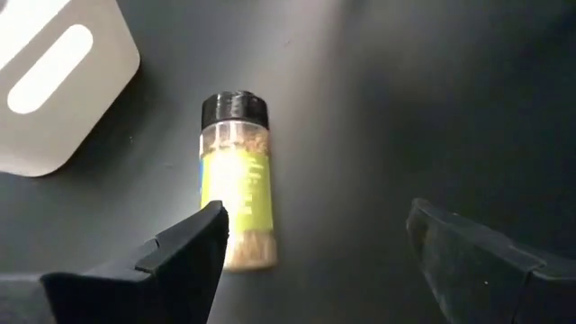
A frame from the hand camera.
Which of the point at (126, 219) and the point at (496, 55) is at the greater distance from the camera? Answer: The point at (496, 55).
What distance is the point at (76, 49) from the camera at? Round it. Answer: 16 cm.
From where this photo was taken, how far away is the point at (327, 59)? Round it. Answer: 26 cm.
Along the viewing direction, how far away is the point at (116, 164)? Round it. Answer: 21 cm.
